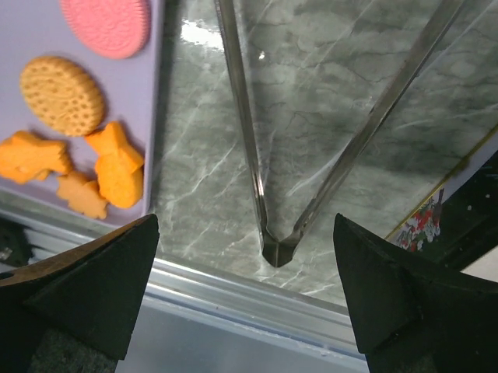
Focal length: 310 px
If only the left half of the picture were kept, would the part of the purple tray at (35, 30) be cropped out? no
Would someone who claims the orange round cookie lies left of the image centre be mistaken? no
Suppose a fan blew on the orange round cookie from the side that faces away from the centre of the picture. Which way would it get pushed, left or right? right
